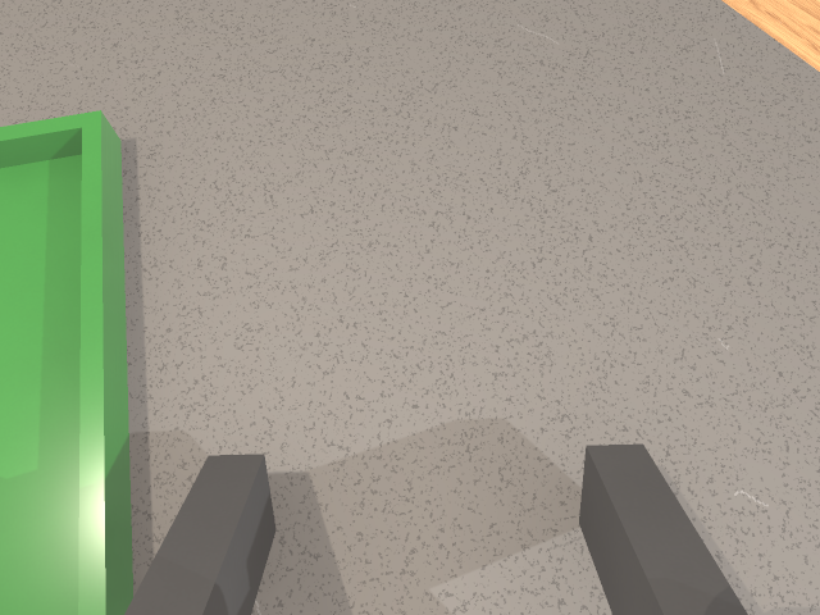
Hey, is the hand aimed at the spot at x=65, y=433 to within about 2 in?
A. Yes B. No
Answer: B.
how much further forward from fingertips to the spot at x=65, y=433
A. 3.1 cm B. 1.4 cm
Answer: B.
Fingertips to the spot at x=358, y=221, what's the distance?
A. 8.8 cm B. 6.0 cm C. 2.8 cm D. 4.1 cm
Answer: A.
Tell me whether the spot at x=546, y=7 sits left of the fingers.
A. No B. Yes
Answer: A.
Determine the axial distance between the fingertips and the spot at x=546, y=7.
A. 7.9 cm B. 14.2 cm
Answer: B.
